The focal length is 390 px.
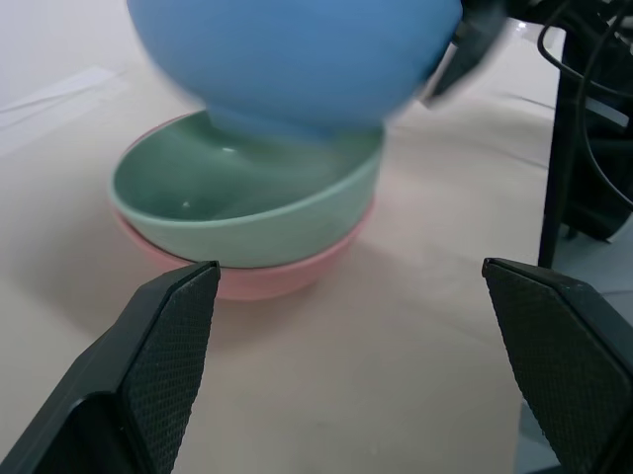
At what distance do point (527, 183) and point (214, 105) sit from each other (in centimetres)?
25.1

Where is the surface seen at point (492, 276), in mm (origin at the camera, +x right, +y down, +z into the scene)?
(41, 9, 92)

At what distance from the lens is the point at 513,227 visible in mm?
268

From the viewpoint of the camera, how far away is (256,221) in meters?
0.144

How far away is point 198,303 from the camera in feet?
0.279

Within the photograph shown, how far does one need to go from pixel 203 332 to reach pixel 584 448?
0.075 metres

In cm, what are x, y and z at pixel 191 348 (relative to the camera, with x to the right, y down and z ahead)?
(-2.5, 2.2, 7.8)

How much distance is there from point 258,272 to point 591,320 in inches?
4.81

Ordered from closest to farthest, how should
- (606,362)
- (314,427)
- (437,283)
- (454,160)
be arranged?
(606,362) → (314,427) → (437,283) → (454,160)

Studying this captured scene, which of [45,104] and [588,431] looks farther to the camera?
[45,104]

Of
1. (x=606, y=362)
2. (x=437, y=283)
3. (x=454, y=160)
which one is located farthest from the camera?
(x=454, y=160)

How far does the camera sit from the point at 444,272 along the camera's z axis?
0.236 metres

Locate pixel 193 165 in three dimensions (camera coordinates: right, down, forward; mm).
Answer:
(-75, -45, 237)

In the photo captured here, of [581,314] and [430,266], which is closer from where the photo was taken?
[581,314]

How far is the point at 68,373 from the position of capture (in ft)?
0.200

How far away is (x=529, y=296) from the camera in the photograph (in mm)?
80

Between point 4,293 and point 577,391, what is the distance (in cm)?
25.1

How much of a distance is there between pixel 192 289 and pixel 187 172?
168mm

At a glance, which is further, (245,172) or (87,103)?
(87,103)

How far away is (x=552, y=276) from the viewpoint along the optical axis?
0.078 meters

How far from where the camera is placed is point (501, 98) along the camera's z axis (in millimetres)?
398

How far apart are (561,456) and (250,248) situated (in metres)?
0.115

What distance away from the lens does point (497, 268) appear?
0.089 meters
